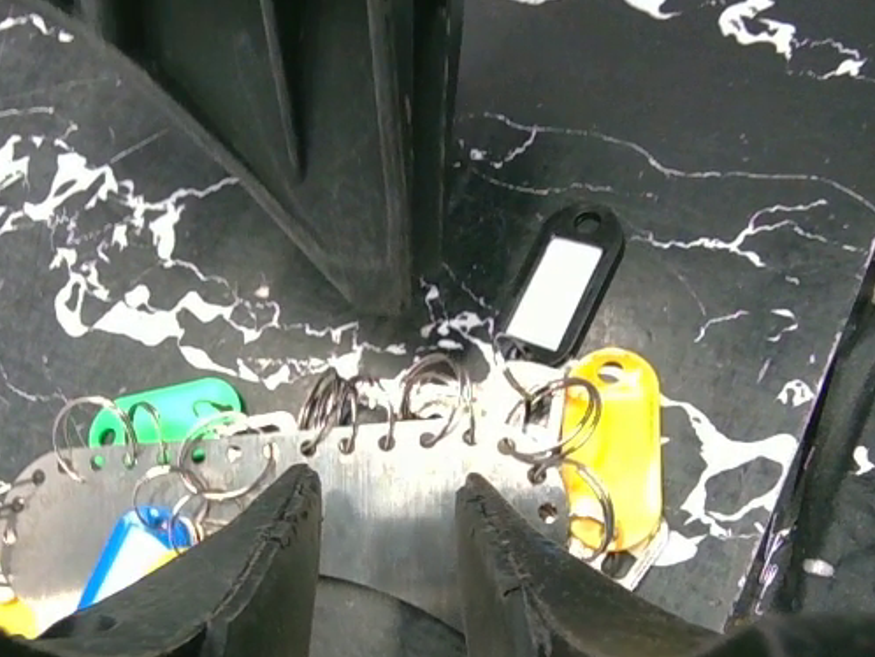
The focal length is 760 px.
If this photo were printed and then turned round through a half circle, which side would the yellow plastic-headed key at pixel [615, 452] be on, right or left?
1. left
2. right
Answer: 1.
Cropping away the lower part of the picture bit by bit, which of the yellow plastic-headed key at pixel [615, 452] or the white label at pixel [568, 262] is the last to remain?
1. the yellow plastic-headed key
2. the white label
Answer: 2.
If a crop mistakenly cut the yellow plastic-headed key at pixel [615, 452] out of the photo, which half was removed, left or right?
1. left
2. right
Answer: 2.
